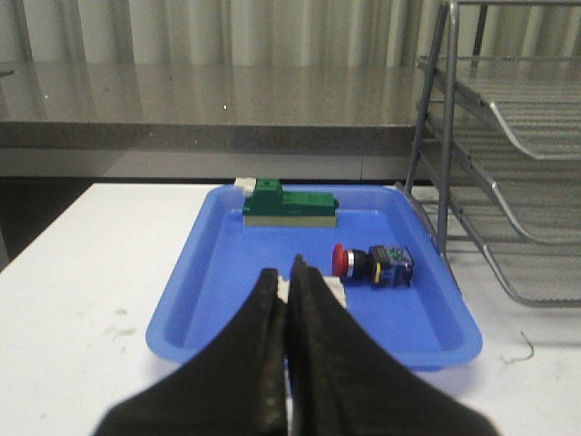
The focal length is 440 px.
1. What's the z-distance of the blue tray at column 218, row 272 from the camera?
a. 850 mm
b. 466 mm
b
2. Compute the norm of the vector from the blue tray at column 218, row 272 to the spot at column 467, row 323.
a. 463 mm
b. 244 mm
c. 129 mm
d. 878 mm
b
3. how far away is the spot at column 429, row 75 from the spot at column 55, row 34
a. 377 mm
b. 1866 mm
c. 642 mm
d. 1094 mm
d
4. Looking at this photo, is the spot at column 418, row 368 or the spot at column 429, row 75 farther from where the picture was taken?
a. the spot at column 418, row 368
b. the spot at column 429, row 75
b
5. Identify the one closer to the camera: the spot at column 390, row 30 or the spot at column 178, row 262.
a. the spot at column 178, row 262
b. the spot at column 390, row 30
a
6. What's the camera depth reading for the spot at column 55, row 34?
a. 1210 mm
b. 633 mm
a
7. what depth is the spot at column 467, row 323 at
a. 66 mm
b. 115 mm
c. 202 mm
d. 354 mm
d
8. depth of the spot at column 564, row 162
a. 345 mm
b. 36 mm
c. 163 mm
d. 77 mm
a
